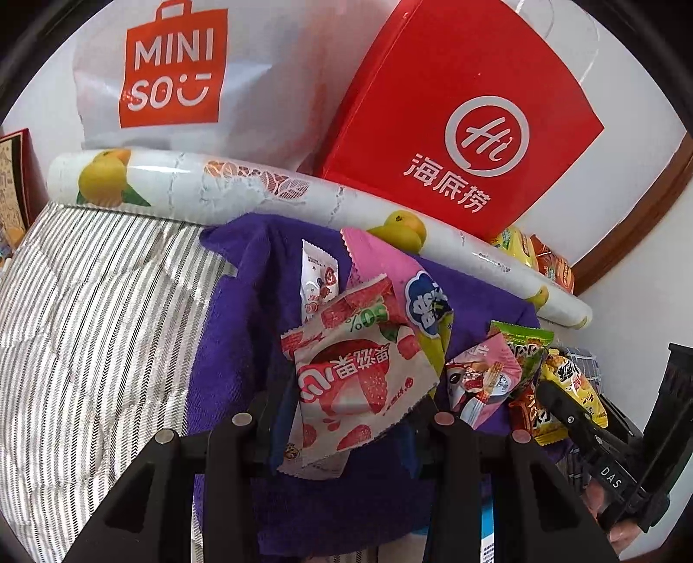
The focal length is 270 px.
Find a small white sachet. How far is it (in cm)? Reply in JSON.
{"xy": [316, 273], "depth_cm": 14.3}
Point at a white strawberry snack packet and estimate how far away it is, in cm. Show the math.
Pixel: (360, 373)
Endpoints: (299, 395), (416, 337)
Size in pixels = sqrt((416 - 299)^2 + (395 - 337)^2) = 131 px
Real size ≈ 5.1 cm
Depth = focal length * real size / size in pixels = 270 * 5.1 / 131 = 10.5 cm
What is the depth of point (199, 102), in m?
0.123
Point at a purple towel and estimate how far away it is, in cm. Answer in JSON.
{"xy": [234, 329], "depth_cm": 13.1}
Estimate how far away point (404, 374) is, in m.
0.095
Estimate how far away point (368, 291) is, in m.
0.123
